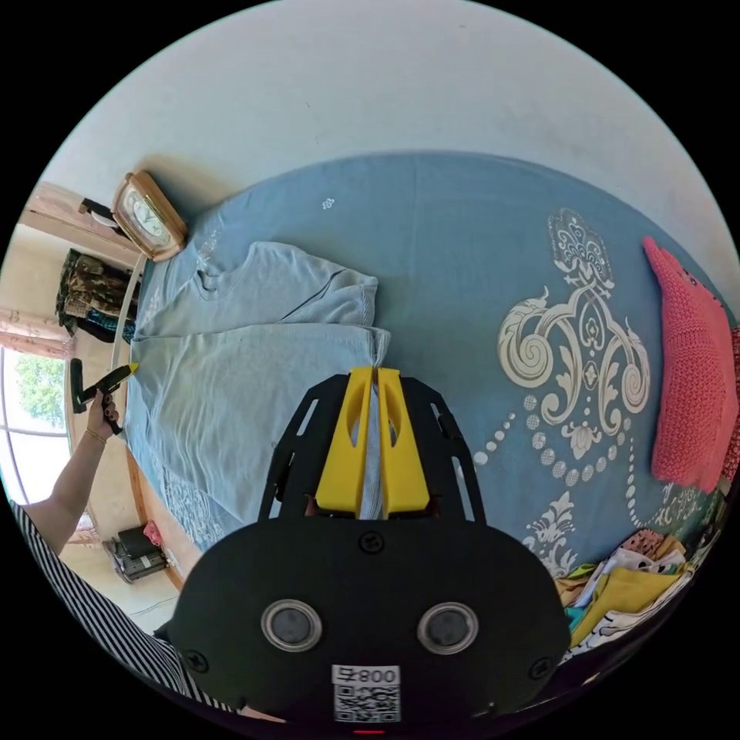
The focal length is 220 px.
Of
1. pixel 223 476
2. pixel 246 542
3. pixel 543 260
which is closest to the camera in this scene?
pixel 246 542

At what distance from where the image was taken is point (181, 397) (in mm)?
389

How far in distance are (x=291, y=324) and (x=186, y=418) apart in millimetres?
341

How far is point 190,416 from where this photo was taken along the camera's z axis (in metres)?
0.368

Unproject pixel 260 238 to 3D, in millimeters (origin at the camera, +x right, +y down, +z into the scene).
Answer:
(-247, -299, 378)

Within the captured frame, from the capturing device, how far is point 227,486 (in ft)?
1.055

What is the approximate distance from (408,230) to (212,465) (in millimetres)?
545

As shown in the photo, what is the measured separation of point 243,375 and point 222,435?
12.1 cm

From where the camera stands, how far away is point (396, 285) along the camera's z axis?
0.941 ft

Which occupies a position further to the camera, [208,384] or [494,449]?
[208,384]

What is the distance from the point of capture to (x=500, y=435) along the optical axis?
23.6 cm

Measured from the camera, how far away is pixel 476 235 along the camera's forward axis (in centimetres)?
25.3

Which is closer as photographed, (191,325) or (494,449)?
(494,449)

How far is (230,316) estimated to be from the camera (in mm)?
375

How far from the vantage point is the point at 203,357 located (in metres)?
0.384

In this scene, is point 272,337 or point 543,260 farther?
point 272,337

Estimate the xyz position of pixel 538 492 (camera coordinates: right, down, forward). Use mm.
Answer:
(217, 153, 211)

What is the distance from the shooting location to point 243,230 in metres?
0.403

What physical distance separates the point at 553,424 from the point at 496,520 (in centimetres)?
14.7

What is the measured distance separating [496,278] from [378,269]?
0.551 feet

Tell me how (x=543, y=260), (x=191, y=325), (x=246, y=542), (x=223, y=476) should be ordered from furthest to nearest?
(x=191, y=325) > (x=223, y=476) > (x=543, y=260) > (x=246, y=542)

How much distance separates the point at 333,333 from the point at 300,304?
0.288 feet

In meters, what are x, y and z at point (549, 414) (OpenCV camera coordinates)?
(0.222, 0.048, 0.217)
